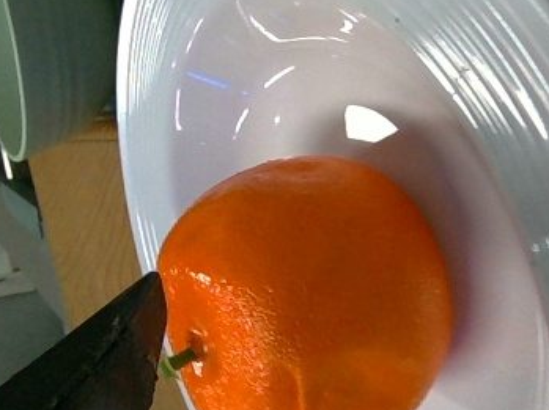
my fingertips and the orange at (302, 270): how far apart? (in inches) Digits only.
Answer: 1.2
